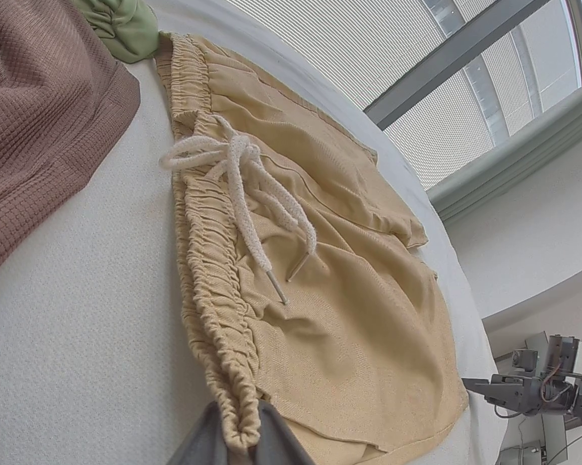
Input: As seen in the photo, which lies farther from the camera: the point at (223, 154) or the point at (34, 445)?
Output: I think the point at (223, 154).
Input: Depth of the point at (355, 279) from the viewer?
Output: I'd say 187 millimeters.
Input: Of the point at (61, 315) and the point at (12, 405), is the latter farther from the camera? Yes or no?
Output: No
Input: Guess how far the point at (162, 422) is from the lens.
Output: The point at (162, 422) sits about 72 millimeters away.
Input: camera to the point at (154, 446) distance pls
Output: Close to 65 millimeters.
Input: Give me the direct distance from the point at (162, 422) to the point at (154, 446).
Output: It's about 9 millimeters.
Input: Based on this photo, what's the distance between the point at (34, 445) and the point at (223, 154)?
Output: I get 149 millimeters.
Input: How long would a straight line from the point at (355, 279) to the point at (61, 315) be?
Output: My estimate is 176 millimeters.
